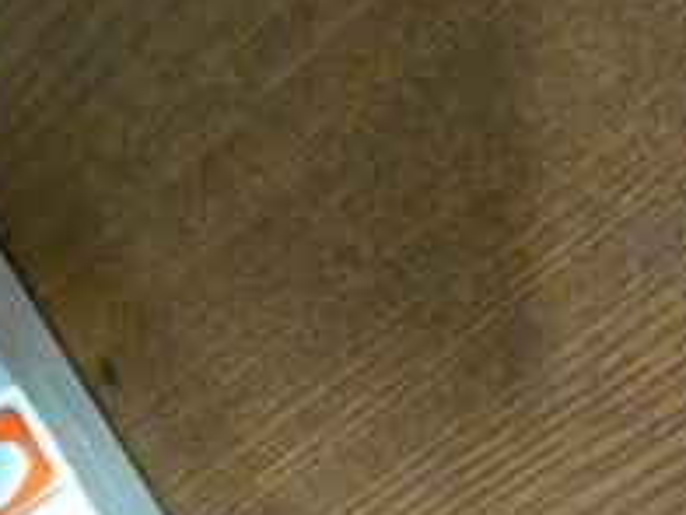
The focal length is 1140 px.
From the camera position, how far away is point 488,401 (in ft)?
0.619

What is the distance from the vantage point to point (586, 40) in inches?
7.02

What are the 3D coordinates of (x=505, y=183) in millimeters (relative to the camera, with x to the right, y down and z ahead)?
(26, -12, 185)

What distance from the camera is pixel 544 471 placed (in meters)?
0.186

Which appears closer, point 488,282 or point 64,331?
point 488,282

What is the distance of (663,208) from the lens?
0.176 m

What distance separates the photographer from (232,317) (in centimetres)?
20.5

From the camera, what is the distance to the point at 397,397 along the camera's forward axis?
194 millimetres

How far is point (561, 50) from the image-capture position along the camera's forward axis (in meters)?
0.180

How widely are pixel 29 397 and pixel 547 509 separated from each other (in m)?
0.090

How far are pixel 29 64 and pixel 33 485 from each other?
80mm

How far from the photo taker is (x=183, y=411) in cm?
20.9

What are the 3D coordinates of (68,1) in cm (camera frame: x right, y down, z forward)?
(-5.3, -4.9, 21.3)

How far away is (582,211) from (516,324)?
0.069ft

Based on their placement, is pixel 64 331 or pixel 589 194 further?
pixel 64 331

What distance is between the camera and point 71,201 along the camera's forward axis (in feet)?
0.708

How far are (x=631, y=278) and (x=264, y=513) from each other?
0.252 ft

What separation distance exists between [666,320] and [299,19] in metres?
0.079

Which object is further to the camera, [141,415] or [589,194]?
[141,415]

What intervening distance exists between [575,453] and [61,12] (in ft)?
0.405

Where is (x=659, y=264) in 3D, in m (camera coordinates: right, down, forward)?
(0.048, 0.001, 0.177)
